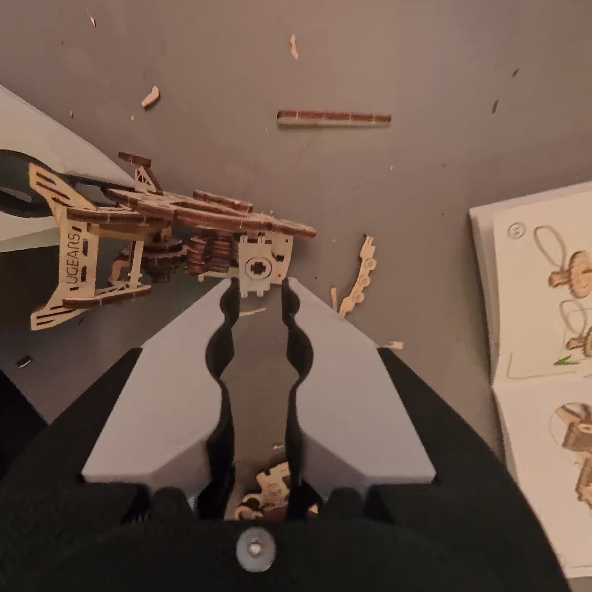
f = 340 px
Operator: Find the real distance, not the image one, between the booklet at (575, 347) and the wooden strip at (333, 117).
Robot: 6.0 inches
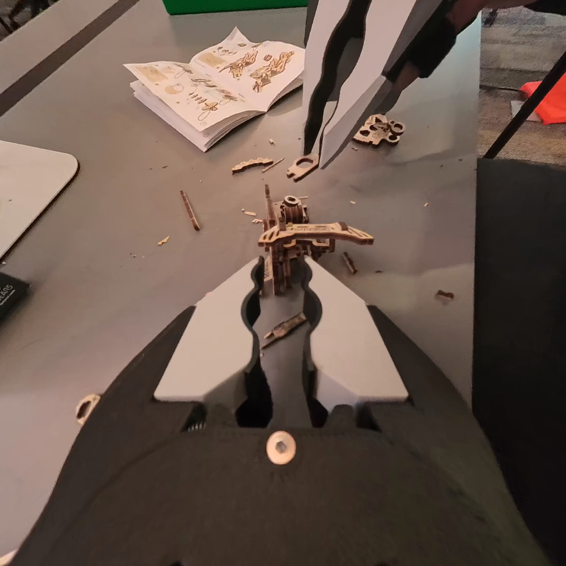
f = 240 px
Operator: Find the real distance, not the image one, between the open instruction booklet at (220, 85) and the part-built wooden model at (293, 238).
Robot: 11.1 inches
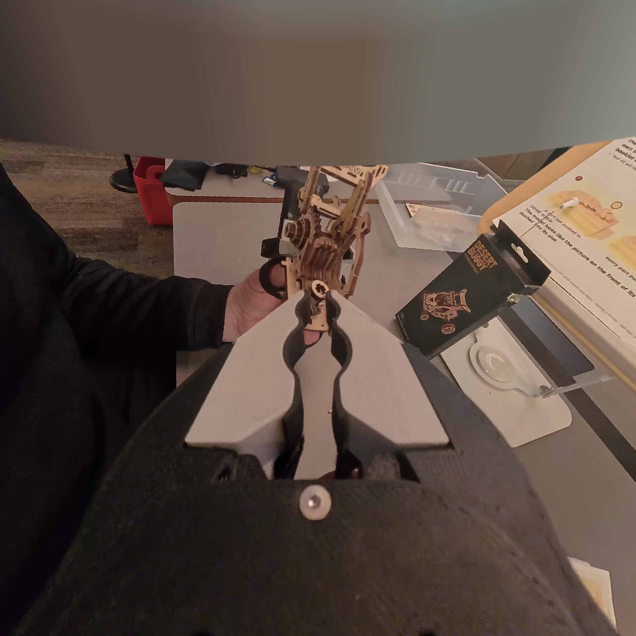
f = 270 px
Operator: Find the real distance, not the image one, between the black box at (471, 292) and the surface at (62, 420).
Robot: 16.6 inches
